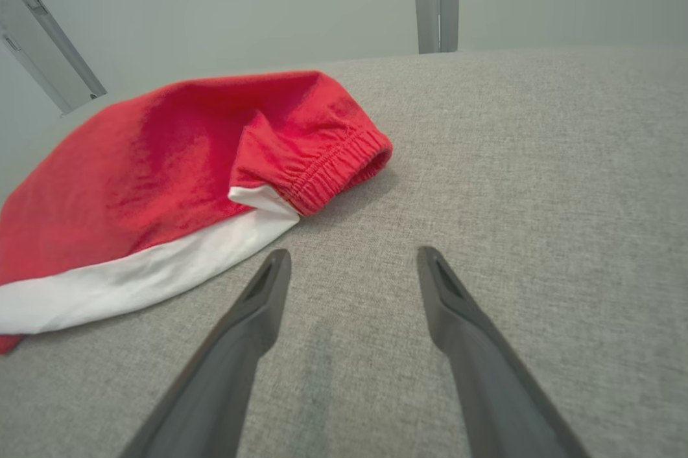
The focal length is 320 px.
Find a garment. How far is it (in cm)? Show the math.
Pixel: (188, 173)
Edge pixels: (89, 119), (187, 289)
Size in pixels = √((187 - 89)² + (289 - 119)²) = 196 px
Actual size ≈ 8.9 cm
Depth = focal length · actual size / size in pixels = 320 · 8.9 / 196 = 14.5 cm
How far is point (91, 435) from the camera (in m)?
0.127
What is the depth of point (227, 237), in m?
0.156
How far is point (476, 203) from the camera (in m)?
0.151
